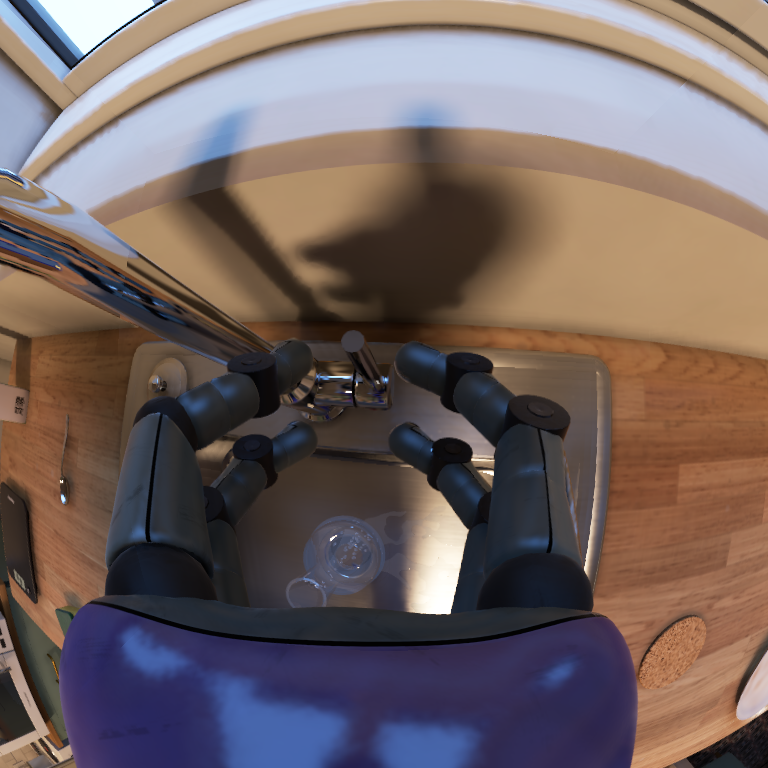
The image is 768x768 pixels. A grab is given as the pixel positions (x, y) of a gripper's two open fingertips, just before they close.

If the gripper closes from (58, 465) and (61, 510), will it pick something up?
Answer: No

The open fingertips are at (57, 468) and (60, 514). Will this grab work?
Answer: No

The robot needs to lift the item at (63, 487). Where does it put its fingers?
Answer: [[67, 466], [70, 513]]

